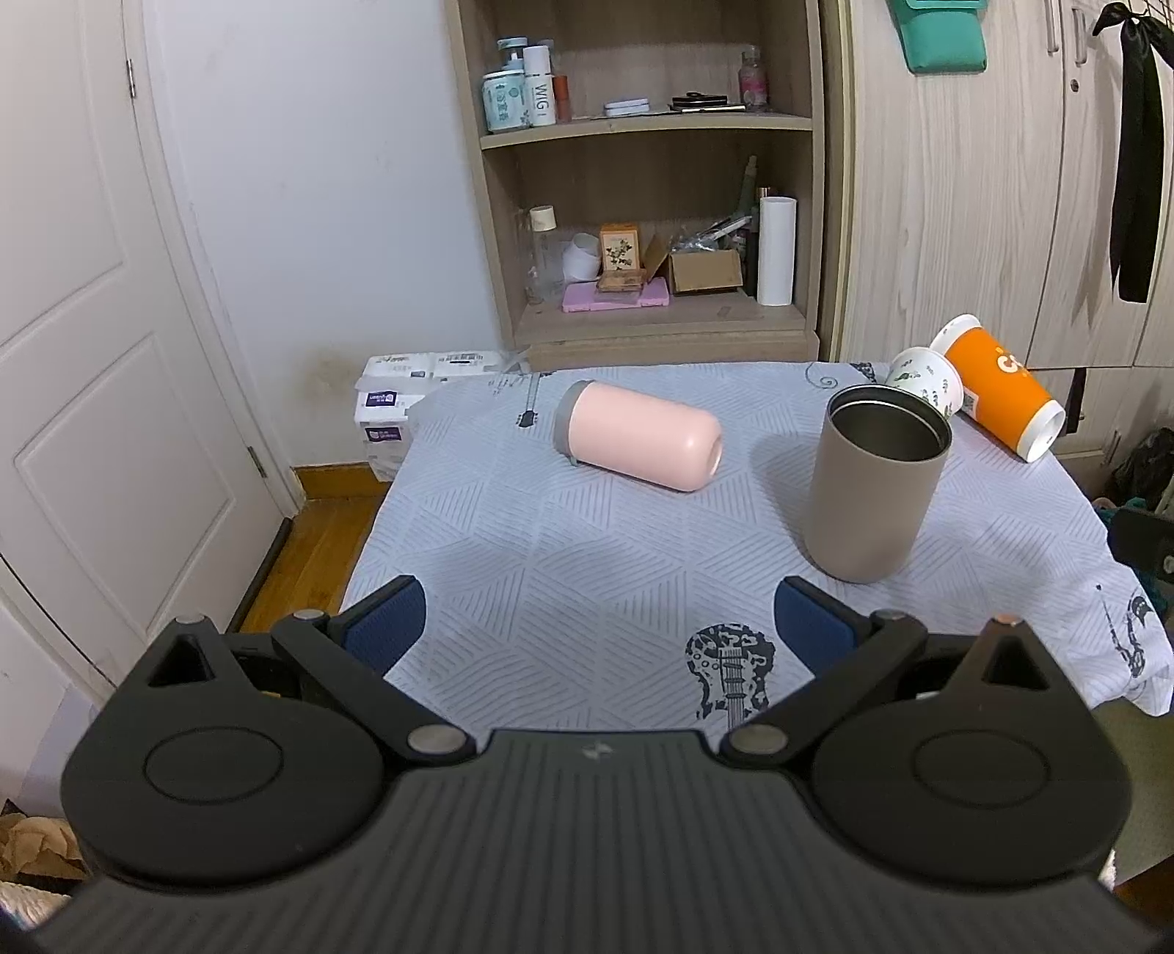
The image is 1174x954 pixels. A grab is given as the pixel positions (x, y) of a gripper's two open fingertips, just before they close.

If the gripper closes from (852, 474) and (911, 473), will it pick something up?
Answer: No

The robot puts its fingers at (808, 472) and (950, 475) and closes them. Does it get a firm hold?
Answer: Yes

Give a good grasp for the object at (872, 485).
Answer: [[808, 441], [949, 484]]

